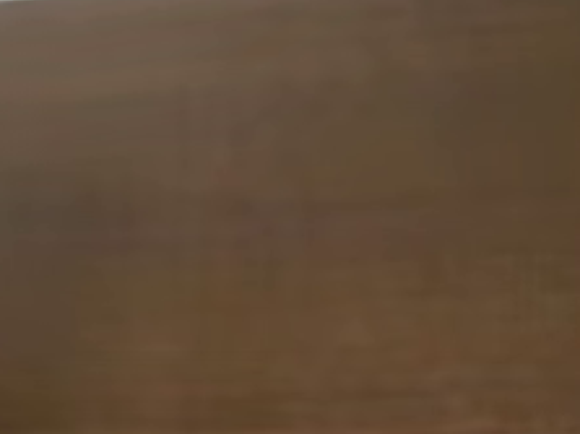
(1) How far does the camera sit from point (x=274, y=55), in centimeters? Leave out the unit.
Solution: 51.1
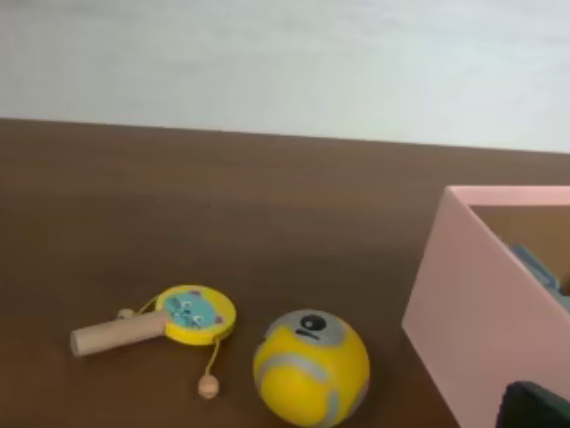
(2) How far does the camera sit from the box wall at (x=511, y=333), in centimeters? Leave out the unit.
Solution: 28.7
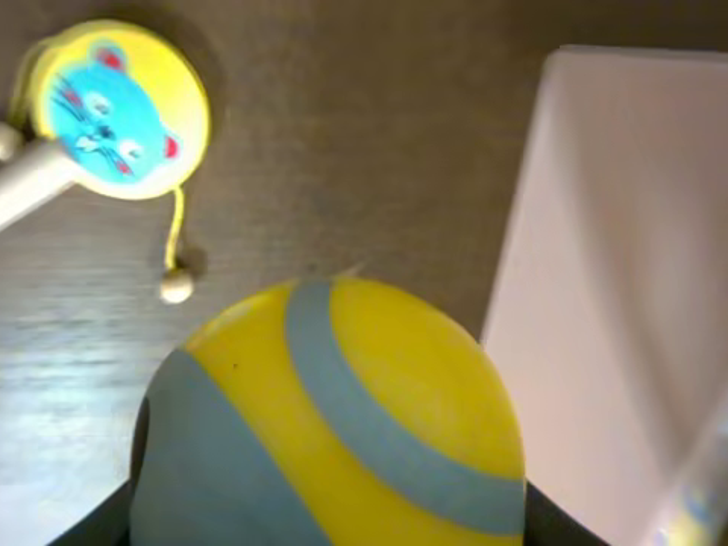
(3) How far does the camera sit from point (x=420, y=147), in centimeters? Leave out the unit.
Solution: 16.0
